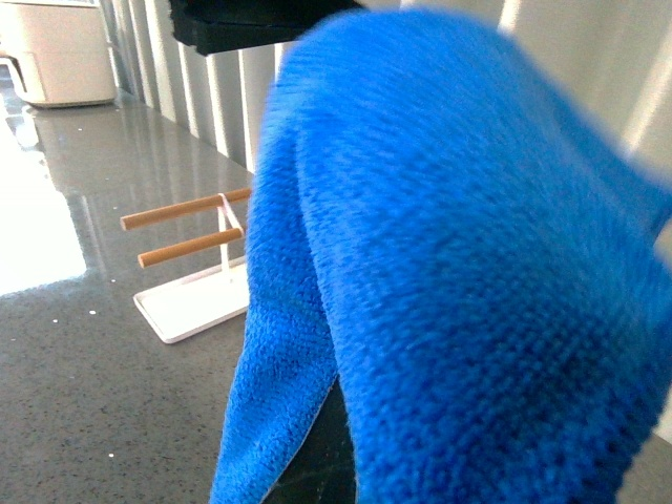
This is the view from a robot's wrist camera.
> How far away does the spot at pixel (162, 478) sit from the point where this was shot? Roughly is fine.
It's 35 cm away.
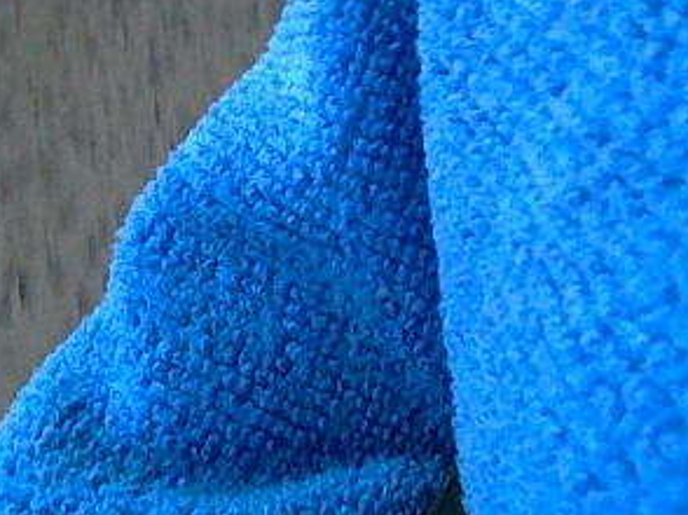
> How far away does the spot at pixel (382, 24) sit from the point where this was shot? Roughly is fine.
It's 8 cm away.
